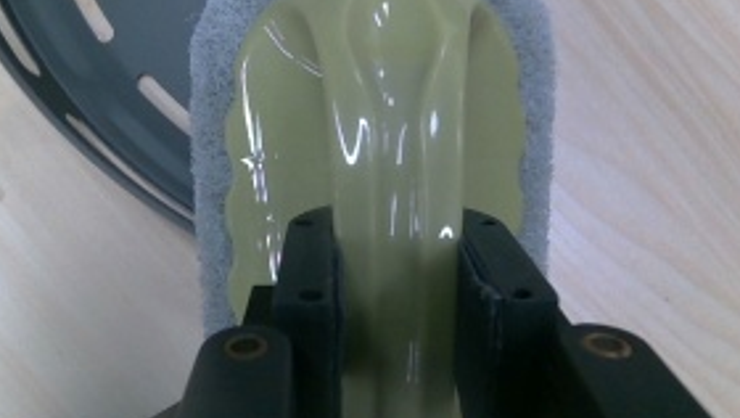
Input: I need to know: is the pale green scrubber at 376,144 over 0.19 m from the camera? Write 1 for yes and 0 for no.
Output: 0
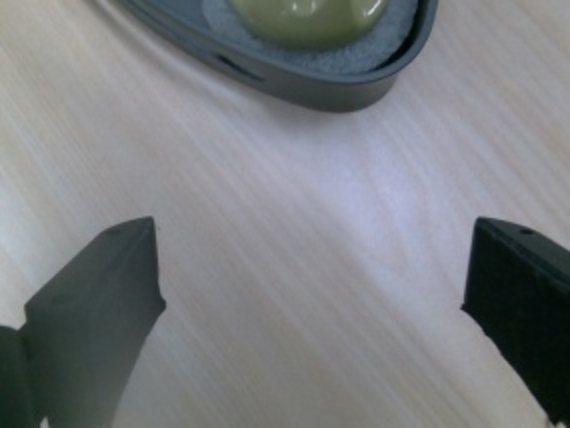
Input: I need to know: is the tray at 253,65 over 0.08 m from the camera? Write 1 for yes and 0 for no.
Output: 1
